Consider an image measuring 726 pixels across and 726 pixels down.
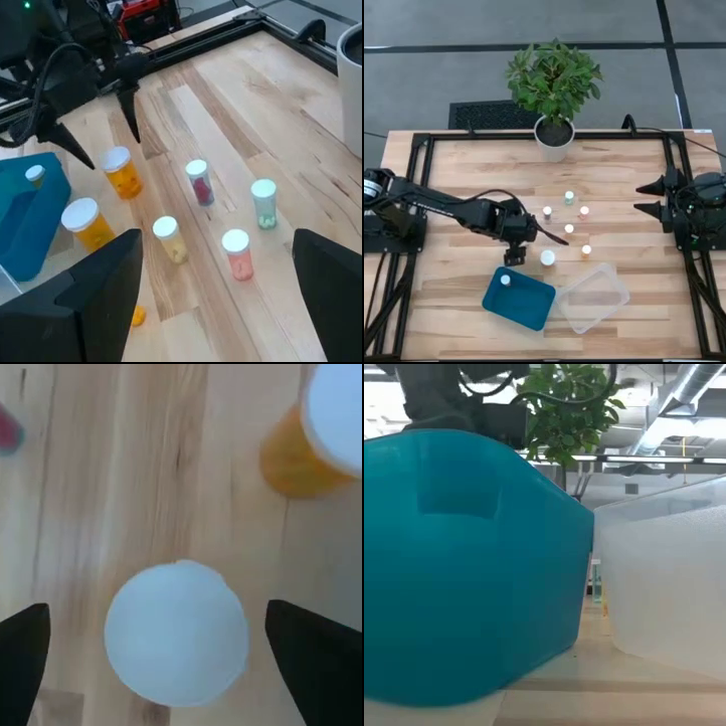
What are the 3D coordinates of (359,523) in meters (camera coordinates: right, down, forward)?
(0.084, -0.010, 0.188)

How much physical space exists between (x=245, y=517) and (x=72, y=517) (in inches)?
3.38

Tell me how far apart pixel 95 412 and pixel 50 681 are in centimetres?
14.0

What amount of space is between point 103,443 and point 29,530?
0.192 ft

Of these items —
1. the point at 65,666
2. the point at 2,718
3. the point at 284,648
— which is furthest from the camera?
the point at 65,666

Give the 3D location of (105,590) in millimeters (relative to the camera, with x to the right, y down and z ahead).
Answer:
(-38, 23, 178)

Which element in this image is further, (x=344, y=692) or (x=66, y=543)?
(x=66, y=543)

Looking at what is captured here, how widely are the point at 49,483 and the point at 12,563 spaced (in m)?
0.045

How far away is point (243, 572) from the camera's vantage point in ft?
0.602

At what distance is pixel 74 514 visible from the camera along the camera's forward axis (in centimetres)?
17.8

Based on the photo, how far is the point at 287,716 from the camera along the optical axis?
0.183 meters

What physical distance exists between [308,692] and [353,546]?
11.6cm

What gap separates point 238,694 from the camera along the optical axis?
18.2cm

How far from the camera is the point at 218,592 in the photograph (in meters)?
0.111

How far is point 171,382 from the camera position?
183mm

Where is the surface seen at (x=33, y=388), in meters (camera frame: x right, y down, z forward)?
(-0.076, -0.081, 0.178)

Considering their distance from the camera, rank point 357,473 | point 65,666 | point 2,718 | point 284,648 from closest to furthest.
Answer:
point 2,718 < point 284,648 < point 357,473 < point 65,666

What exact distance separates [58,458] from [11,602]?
0.078 meters

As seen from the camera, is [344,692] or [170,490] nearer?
[344,692]

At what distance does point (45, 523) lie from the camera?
177 mm

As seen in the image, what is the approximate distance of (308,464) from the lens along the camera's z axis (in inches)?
5.43

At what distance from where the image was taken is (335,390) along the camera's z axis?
118mm

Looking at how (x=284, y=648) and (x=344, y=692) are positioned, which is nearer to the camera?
(x=344, y=692)
